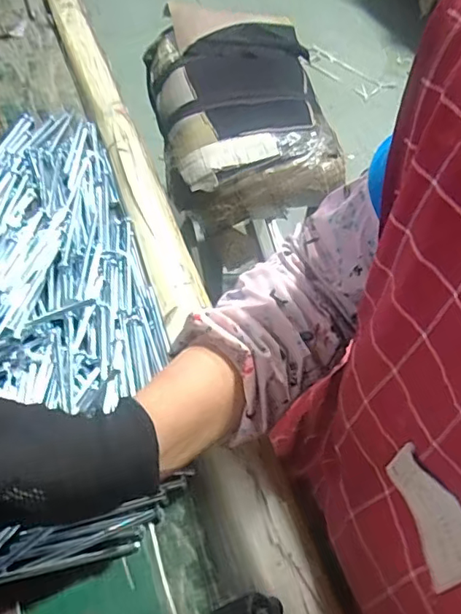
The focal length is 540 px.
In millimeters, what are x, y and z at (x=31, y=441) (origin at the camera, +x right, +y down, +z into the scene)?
(-102, 69, 289)

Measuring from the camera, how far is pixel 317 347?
388mm

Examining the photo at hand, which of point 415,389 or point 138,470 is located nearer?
point 415,389

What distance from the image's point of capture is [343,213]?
350 millimetres

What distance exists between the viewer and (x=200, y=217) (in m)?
0.88

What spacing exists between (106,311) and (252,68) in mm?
676

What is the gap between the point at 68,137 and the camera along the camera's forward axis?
61.0cm

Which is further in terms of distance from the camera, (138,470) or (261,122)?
(261,122)

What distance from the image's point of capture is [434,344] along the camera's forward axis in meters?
0.26

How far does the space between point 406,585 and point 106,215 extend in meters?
0.41

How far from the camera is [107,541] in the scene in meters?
0.38

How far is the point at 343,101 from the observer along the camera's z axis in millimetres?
1721

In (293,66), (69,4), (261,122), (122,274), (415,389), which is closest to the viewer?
(415,389)

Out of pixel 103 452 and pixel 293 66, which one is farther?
pixel 293 66

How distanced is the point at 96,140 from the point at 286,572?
46.8 cm

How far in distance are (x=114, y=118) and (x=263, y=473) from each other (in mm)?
410

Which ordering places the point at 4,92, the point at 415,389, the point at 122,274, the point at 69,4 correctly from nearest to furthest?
the point at 415,389 → the point at 122,274 → the point at 4,92 → the point at 69,4

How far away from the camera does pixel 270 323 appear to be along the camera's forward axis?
1.218 ft

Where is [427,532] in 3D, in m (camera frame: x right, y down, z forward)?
(0.099, 0.112, 0.274)

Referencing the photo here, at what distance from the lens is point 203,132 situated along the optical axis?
86.5cm

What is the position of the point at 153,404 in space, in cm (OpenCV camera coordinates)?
(-4.5, 5.7, 32.8)

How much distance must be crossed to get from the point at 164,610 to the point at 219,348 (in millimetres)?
172

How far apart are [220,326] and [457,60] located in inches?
8.05
